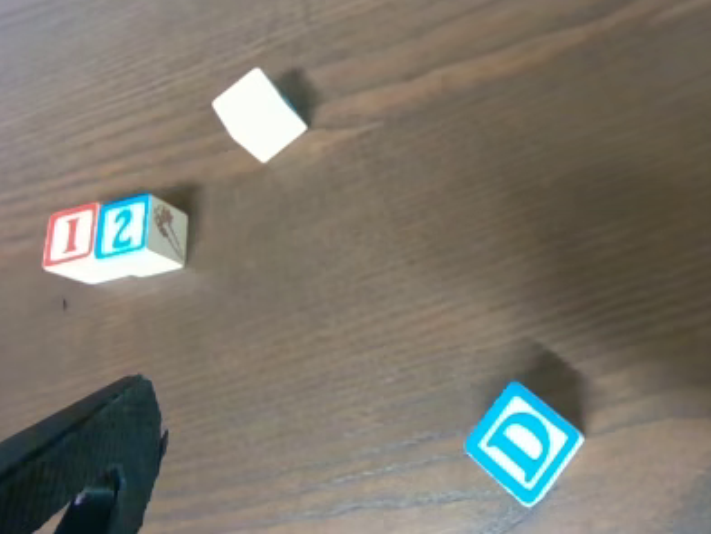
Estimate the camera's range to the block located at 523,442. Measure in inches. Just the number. 7.8
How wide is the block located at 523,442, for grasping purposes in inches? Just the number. 1.2
